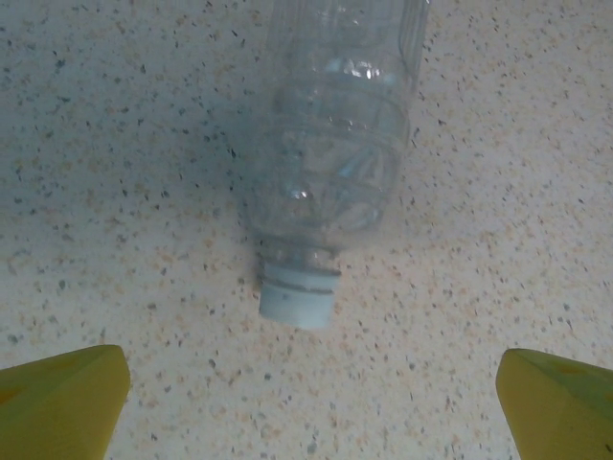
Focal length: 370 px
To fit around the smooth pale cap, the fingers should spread 1.2 inches.
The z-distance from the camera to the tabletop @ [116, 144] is 6.4 inches.
